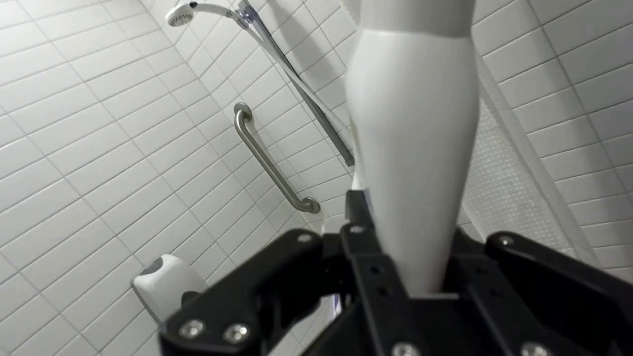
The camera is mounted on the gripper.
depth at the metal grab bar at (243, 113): 51.8 in.
